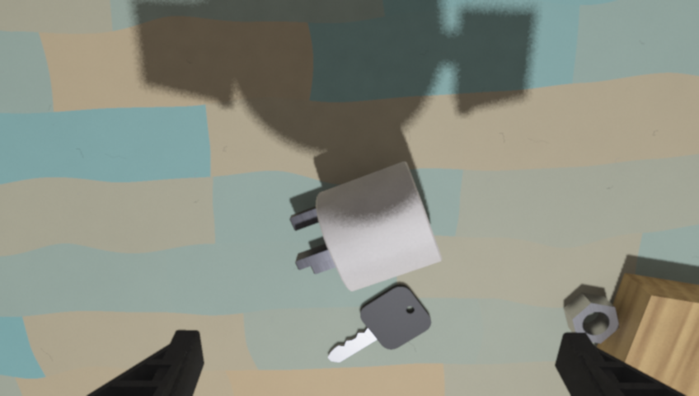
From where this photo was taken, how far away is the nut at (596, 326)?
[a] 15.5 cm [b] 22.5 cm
[b]
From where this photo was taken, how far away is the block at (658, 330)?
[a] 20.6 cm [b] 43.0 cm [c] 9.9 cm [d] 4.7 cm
[a]
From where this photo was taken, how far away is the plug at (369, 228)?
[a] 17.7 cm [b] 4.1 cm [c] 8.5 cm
[a]
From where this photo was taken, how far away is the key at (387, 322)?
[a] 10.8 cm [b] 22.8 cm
[b]
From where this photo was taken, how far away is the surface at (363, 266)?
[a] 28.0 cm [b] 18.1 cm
[b]
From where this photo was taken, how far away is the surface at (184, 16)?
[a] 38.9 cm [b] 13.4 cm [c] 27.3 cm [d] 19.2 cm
[d]
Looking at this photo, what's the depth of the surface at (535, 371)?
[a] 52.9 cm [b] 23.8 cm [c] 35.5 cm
[b]
